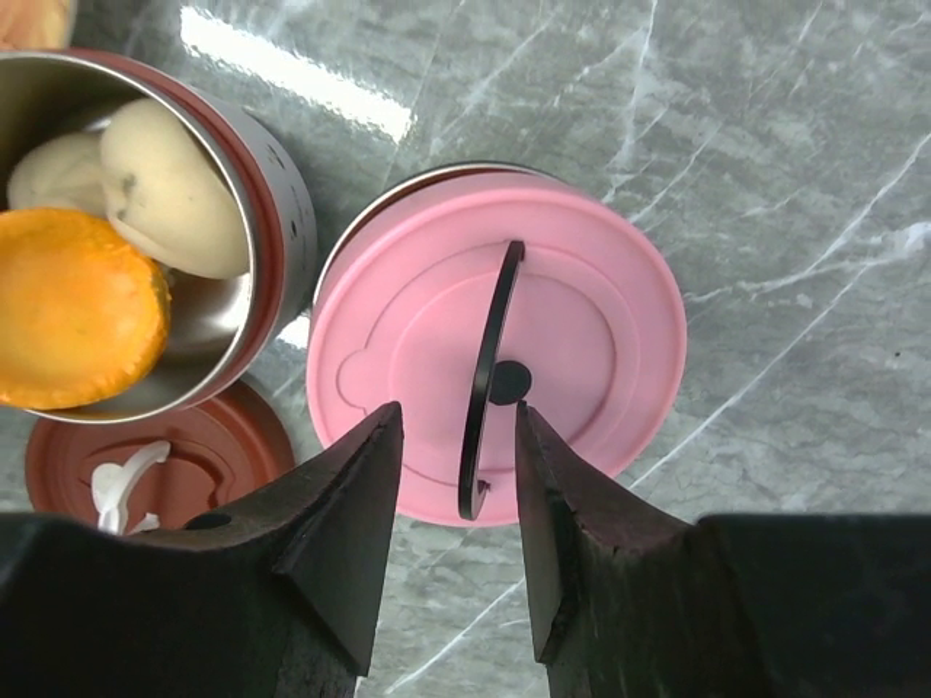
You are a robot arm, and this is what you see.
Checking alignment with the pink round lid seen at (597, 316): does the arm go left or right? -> right
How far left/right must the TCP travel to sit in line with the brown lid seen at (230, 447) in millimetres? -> 105mm left
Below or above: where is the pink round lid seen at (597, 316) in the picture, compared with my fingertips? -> above
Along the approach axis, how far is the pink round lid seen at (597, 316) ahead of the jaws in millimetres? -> 40mm
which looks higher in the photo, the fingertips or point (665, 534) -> the fingertips
